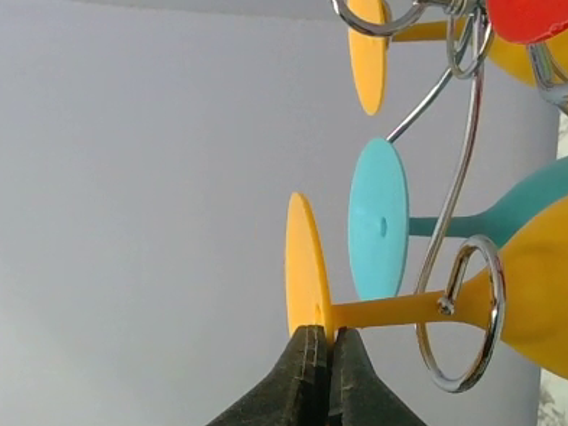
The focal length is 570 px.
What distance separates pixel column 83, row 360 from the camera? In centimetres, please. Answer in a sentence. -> The depth of pixel column 83, row 360 is 75.3 centimetres.
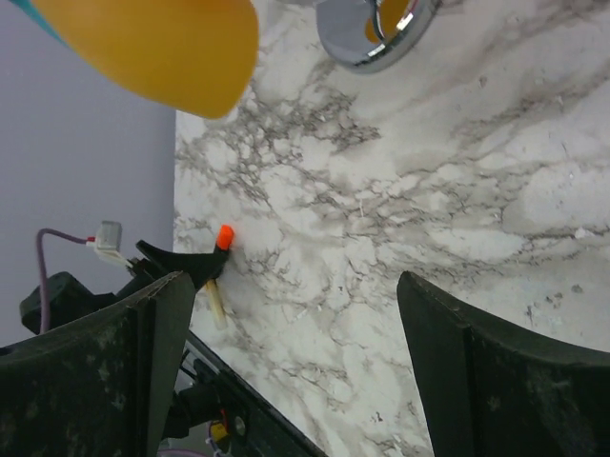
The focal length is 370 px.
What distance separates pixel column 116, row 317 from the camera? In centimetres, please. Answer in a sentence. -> The depth of pixel column 116, row 317 is 9.5 centimetres.
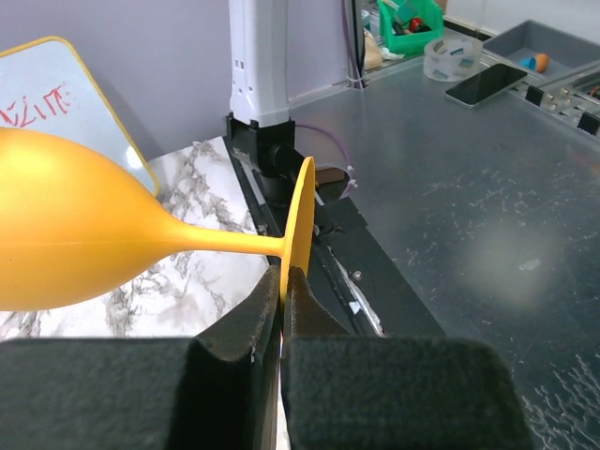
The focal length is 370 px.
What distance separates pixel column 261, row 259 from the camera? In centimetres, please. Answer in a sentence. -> The depth of pixel column 261, row 259 is 50.0 centimetres.
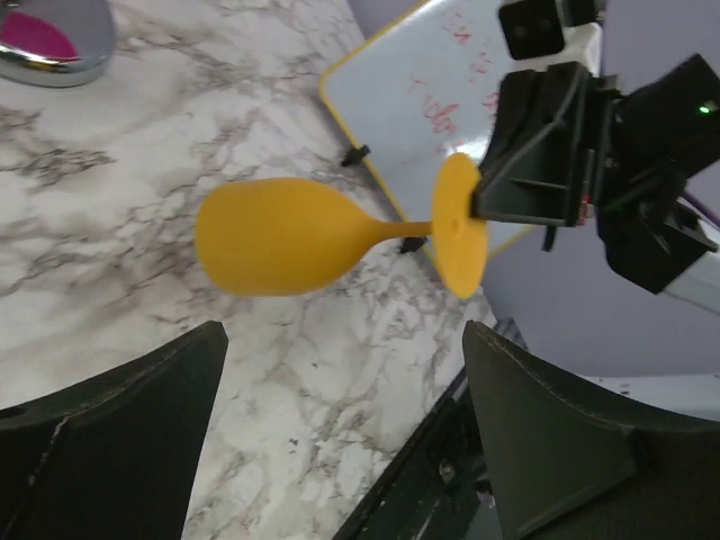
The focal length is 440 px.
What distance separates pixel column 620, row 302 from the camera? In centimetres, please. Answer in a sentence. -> The depth of pixel column 620, row 302 is 74.9 centimetres.
